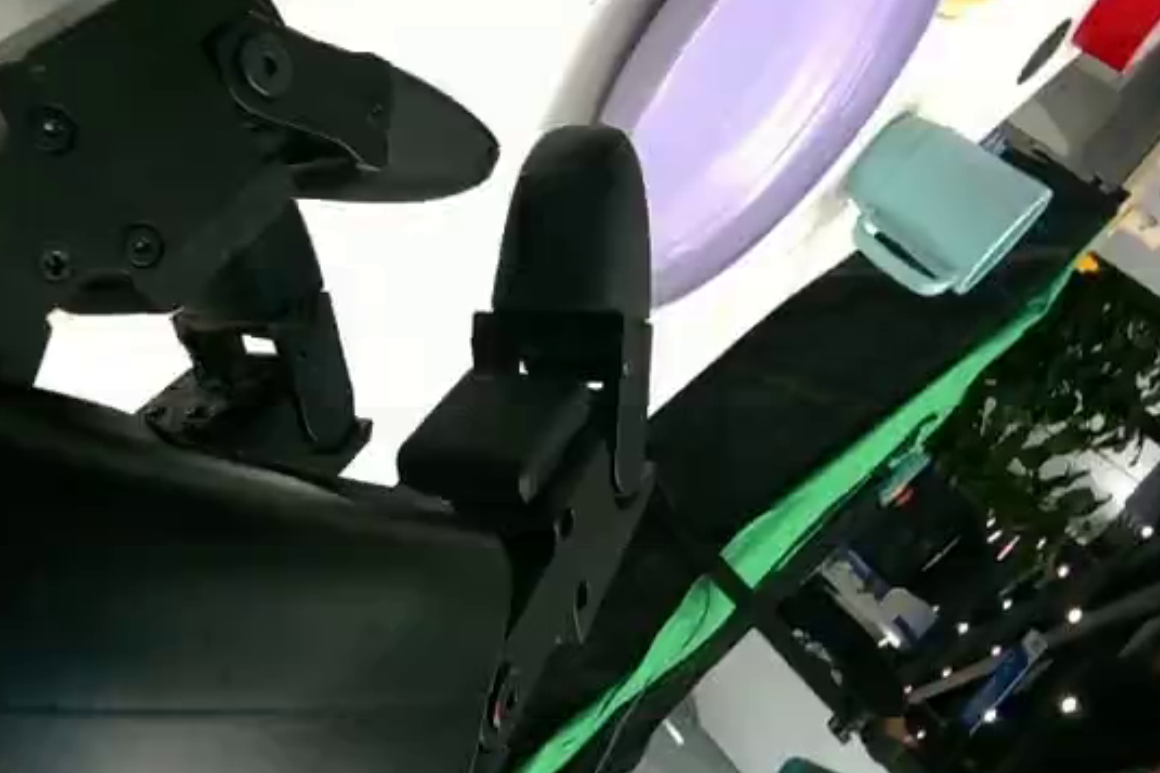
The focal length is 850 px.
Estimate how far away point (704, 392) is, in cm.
97.3
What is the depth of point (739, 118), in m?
0.355
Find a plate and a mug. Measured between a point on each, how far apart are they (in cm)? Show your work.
Plate: at (788, 59), depth ~ 34.6 cm
Mug: at (951, 206), depth ~ 48.5 cm
Gap across the image ~ 14.2 cm
Depth gap = 48.5 - 34.6 = 13.9 cm
Distance = sqrt(gap across the image**2 + depth gap**2) = sqrt(14.2**2 + 13.9**2) = 19.9 cm
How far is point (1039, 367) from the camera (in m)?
3.873
